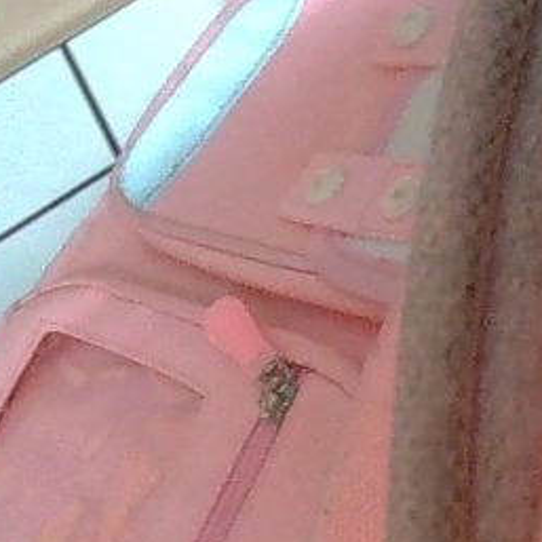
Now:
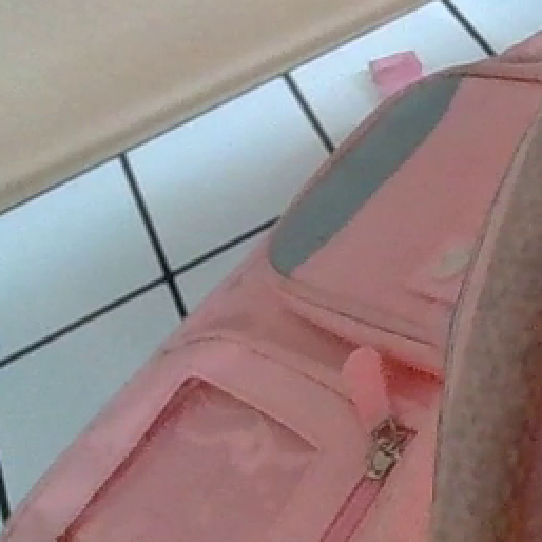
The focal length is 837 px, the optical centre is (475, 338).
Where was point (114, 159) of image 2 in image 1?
[56, 50]
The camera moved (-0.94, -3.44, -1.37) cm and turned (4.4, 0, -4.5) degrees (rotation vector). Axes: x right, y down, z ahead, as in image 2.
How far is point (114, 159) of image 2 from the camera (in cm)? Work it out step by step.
In image 1: (56, 50)
Lens distortion: small
Corrected for the turn = (56, 50) rotated by (-4.4, 0, 4.5) degrees = (87, 89)
Parallax in y = 89 - 159 = -70 px
Pixels from centre = 89 - 338 = -249 px
Depth = (focal length * move down - pixels from centre * move ahead) / parallax = (837 * (-3.44) - (-249) * (-1.37)) / (-70) = (-2879.28 - 341.13) / (-70) = -3220.41 / (-70) = 46.0 cm
